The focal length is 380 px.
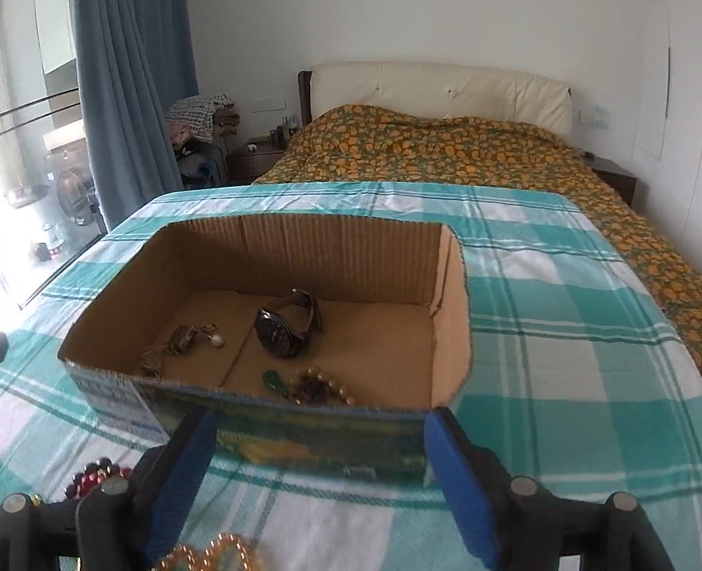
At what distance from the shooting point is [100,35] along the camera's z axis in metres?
1.18

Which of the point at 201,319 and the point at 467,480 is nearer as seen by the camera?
the point at 467,480

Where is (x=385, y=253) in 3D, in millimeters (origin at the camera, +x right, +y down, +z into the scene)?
(33, -30, 349)

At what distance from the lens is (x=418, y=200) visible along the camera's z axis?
618 millimetres

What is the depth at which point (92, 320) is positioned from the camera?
265mm

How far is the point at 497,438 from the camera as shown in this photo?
246mm

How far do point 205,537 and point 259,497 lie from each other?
0.154 feet

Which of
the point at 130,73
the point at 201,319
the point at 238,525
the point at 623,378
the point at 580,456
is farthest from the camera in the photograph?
the point at 130,73

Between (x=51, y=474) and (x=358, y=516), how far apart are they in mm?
255

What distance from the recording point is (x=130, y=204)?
1.63 metres

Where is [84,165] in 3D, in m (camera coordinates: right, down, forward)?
(-1.744, -0.842, 1.940)

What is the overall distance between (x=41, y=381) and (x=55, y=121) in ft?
9.10

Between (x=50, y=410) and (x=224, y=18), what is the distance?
2.71 meters

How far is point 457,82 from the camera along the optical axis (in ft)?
6.44

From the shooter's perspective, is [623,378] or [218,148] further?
[218,148]

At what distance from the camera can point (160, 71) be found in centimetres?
191.4

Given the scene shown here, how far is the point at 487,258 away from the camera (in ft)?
1.49

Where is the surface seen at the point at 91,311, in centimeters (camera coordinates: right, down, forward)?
(-22.1, 1.9, 26.5)

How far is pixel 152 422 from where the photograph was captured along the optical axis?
0.23 metres

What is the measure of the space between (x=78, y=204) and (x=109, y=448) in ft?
8.26

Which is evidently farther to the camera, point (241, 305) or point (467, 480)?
point (241, 305)

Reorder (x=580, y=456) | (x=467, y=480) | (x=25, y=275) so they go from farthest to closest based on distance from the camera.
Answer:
(x=25, y=275) → (x=580, y=456) → (x=467, y=480)

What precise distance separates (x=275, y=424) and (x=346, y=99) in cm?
228.9
